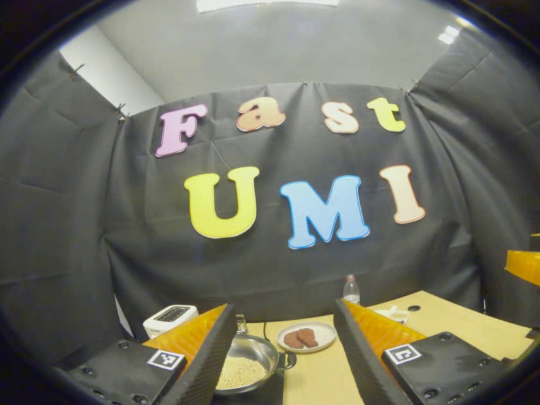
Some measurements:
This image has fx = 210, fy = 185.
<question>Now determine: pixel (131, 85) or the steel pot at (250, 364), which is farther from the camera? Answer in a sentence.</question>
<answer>Comparing pixel (131, 85) with the steel pot at (250, 364), the object at greater depth is pixel (131, 85).</answer>
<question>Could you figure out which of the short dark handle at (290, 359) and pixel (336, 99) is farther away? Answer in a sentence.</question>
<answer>In this photo, of the short dark handle at (290, 359) and pixel (336, 99), the more distant one is pixel (336, 99).</answer>
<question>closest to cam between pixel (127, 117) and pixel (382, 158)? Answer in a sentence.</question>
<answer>Of pixel (382, 158) and pixel (127, 117), the one nearer the lens is pixel (382, 158).</answer>
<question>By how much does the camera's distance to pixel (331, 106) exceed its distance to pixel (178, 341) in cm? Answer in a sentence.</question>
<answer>The depth gap between pixel (178, 341) and the farther pixel (331, 106) is 98.0 centimetres.</answer>
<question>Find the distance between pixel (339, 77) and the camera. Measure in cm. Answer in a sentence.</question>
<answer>Relative to the camera, pixel (339, 77) sits at a depth of 207.2 centimetres.</answer>
